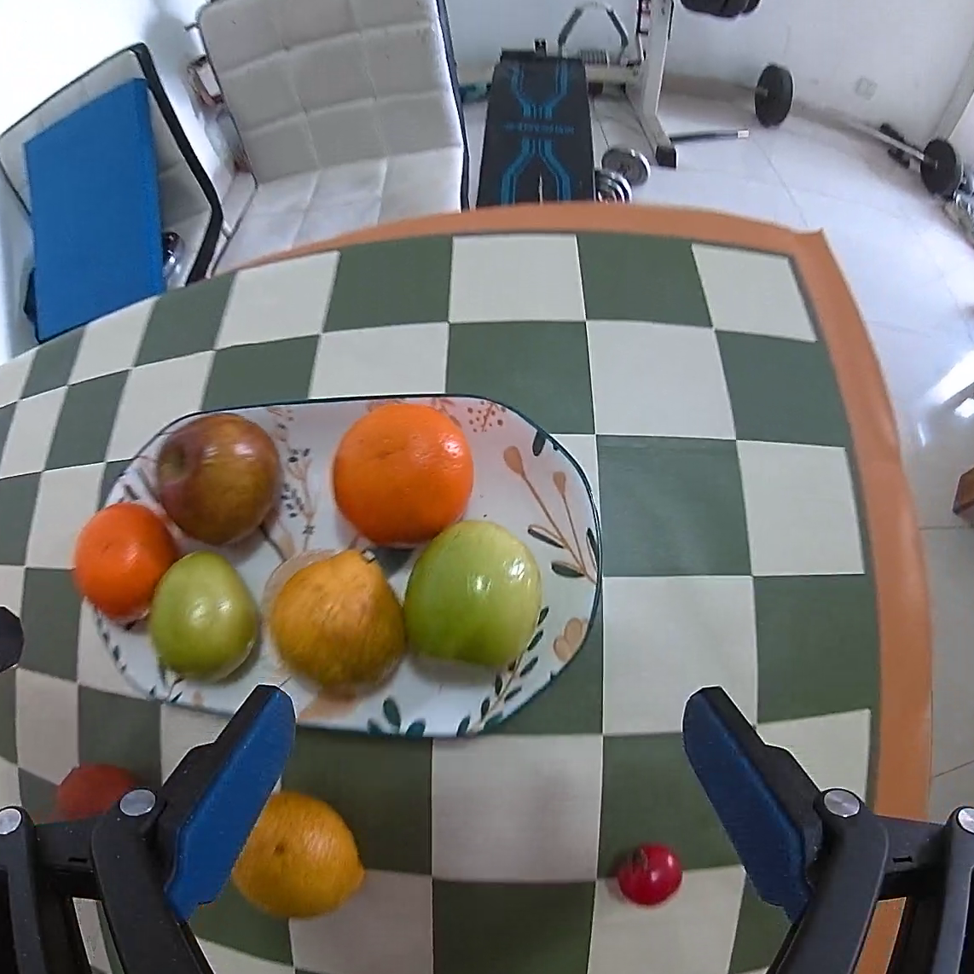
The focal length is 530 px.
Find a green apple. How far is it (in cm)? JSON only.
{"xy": [473, 597], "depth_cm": 19.3}
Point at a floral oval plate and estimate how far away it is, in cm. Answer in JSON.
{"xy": [530, 485], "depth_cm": 24.3}
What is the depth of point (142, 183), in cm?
55.9
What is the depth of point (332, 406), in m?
0.250
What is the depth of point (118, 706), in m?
0.249
